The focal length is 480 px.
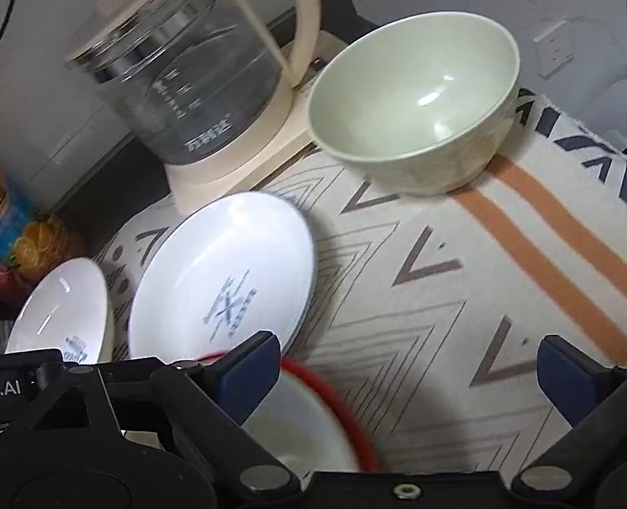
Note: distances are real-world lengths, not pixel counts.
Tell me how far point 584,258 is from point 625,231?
3.2 centimetres

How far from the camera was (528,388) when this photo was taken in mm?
232

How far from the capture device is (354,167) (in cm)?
28.6

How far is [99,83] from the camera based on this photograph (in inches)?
13.66

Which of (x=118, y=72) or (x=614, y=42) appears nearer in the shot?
(x=118, y=72)

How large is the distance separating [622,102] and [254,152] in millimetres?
758

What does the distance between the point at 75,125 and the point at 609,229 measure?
0.536 metres

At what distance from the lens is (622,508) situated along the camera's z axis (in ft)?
0.141

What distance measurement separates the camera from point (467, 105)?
338 mm

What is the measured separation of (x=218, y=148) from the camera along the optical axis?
39.0 centimetres

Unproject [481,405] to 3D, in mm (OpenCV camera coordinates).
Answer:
(88, 84, 240)

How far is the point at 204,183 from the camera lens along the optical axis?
0.426m

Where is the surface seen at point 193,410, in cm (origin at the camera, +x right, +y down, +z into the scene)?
(-2.2, 2.7, 8.0)

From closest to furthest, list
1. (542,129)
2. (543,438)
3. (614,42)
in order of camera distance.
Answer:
(543,438) → (542,129) → (614,42)

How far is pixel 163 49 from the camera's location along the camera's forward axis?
0.320 meters

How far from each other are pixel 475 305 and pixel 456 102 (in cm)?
16.6

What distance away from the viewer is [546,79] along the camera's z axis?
2.449 feet

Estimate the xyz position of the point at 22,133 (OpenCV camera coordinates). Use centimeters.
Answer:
(-34.4, -12.9, 46.8)

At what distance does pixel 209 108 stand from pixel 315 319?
18.3cm

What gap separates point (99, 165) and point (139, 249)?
151mm

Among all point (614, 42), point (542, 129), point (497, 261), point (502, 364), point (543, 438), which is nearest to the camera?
point (543, 438)

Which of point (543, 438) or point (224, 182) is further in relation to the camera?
point (224, 182)

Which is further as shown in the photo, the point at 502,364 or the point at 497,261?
the point at 497,261
